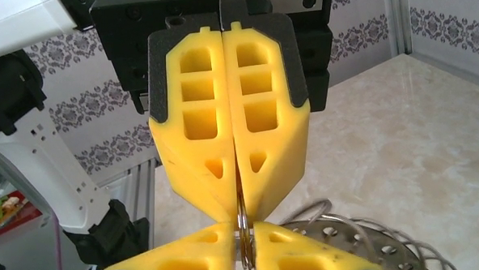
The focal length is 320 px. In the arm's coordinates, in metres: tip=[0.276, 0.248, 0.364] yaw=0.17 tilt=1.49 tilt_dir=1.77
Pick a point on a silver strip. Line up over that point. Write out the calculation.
Silver strip: at (287, 2)
Where the gripper would land: (245, 237)
Gap right in the image ≈ 0.035 m
Gap up in the image ≈ 0.086 m
Image right, in the arm's axes = (cos(yaw), sin(yaw)) = (cos(0.17), sin(0.17)) = (0.986, 0.169)
Image up, in the arm's axes = (-sin(yaw), cos(yaw)) = (-0.169, 0.986)
Move = gap right × image right + gap up × image up = 0.035 × (0.986, 0.169) + 0.086 × (-0.169, 0.986) = (0.020, 0.091) m
New position = tip + move = (0.276, 0.248) + (0.020, 0.091) = (0.296, 0.339) m
Distance to move = √(0.020² + 0.091²) = 0.093 m
Lined up before the move (within 0.02 m)? 0.093 ≥ 0.02, so no
